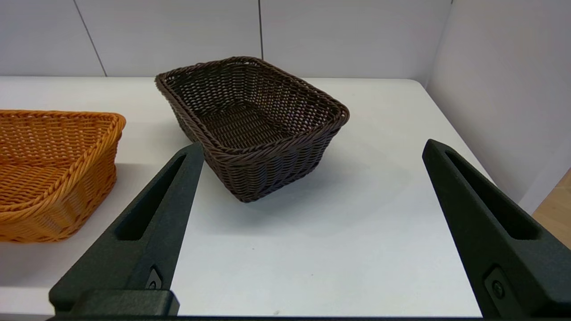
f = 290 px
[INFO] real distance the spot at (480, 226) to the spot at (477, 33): 20 inches.
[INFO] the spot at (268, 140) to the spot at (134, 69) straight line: 17 inches.
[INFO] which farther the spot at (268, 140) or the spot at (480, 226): The spot at (268, 140).
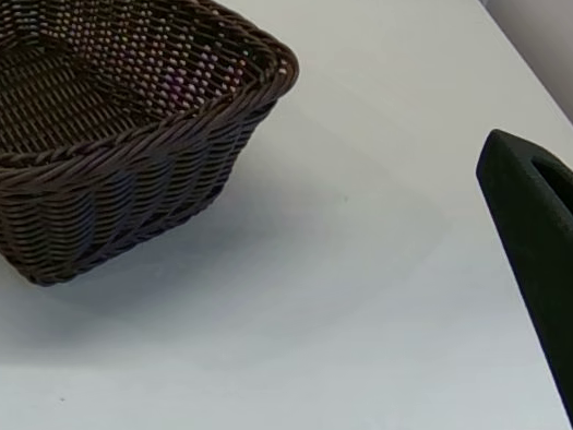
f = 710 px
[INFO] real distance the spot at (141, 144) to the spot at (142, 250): 4 inches.
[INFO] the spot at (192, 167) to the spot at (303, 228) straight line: 3 inches.
